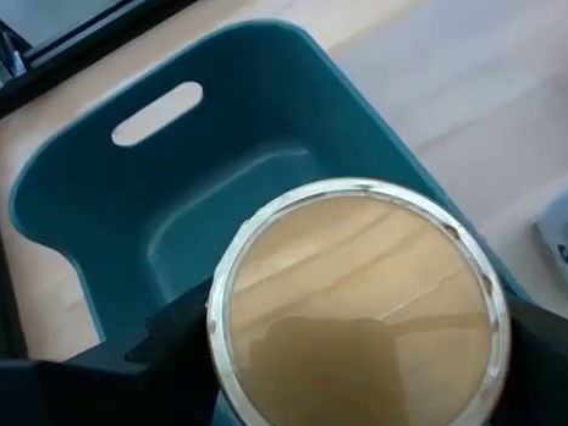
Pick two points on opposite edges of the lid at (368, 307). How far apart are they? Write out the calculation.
Real size ≈ 5.9 cm
Edges: (209, 310), (504, 306)
Apparent size = √((504 − 209)² + (310 − 306)²) = 295 px
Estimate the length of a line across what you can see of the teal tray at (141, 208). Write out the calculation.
Real size ≈ 15.4 cm
Edges: (17, 229), (382, 119)
Apparent size = √((382 − 17)² + (229 − 119)²) = 381 px
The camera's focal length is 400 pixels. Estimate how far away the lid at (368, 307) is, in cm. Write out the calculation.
Depth = focal length × real size ÷ apparent size = 400 × 5.9 ÷ 295 = 8.0 cm
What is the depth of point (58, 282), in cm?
24.4
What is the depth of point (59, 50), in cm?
27.8
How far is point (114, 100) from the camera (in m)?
0.170
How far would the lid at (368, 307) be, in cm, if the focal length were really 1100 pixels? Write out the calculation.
Depth = focal length × real size ÷ apparent size = 1100 × 5.9 ÷ 295 = 22.0 cm
